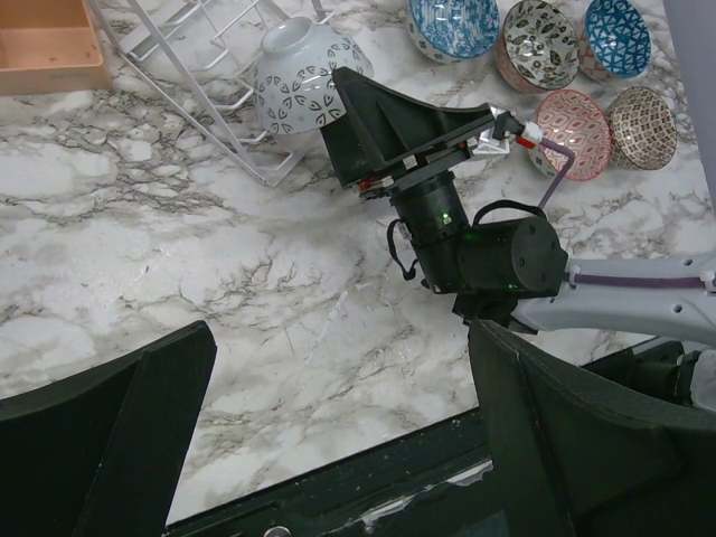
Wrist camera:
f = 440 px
The point at [104, 267] sits 16.2 inches from the camera.
The point at [125, 393] sits 3.8 inches from the camera.
The point at [450, 38] sits 21.5 inches from the camera.
The point at [644, 517] sits 2.4 inches from the camera.
The point at [375, 474] sits 18.9 inches from the camera.
